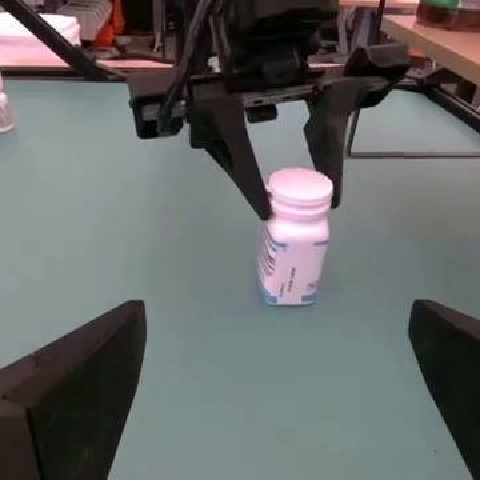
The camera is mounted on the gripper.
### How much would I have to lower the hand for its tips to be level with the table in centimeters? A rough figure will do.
13 centimetres

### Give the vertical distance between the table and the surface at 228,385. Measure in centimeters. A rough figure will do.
0 centimetres

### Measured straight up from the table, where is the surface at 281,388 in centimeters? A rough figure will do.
0 centimetres

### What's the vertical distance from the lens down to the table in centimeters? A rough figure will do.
21 centimetres

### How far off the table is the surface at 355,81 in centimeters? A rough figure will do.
13 centimetres

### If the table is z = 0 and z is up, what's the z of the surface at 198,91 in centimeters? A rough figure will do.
12 centimetres

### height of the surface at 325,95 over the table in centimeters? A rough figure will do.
12 centimetres

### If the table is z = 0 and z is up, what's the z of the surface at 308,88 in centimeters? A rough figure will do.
12 centimetres

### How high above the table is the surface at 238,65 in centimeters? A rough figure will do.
14 centimetres

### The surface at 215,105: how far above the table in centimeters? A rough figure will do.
12 centimetres

